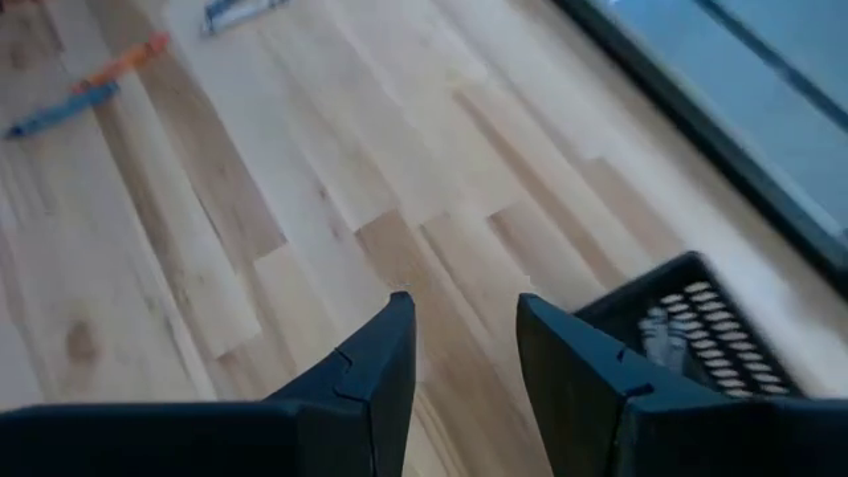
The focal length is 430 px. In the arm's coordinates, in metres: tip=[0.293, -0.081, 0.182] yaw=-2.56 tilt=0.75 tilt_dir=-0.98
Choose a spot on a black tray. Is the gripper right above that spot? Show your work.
Black tray: pixel (694, 331)
Going straight down, the gripper lands at: (451, 377)
Error right in the picture ~ 0.163 m
Error up in the picture ~ 0.027 m
Picture right, in the arm's axes = (cos(yaw), sin(yaw)) = (cos(-2.56), sin(-2.56)) = (-0.836, -0.549)
Picture up, in the arm's axes = (-sin(yaw), cos(yaw)) = (0.549, -0.836)
Move = error right * picture right + error up * picture up = 0.163 * (-0.836, -0.549) + 0.027 * (0.549, -0.836) = (-0.121, -0.112) m
Goal = tip + move = (0.293, -0.081) + (-0.121, -0.112) = (0.172, -0.193) m
Distance to move = sqrt((-0.121)**2 + (-0.112)**2) = 0.165 m
Lined up (within 0.02 m)? 0.165 >= 0.02, so no
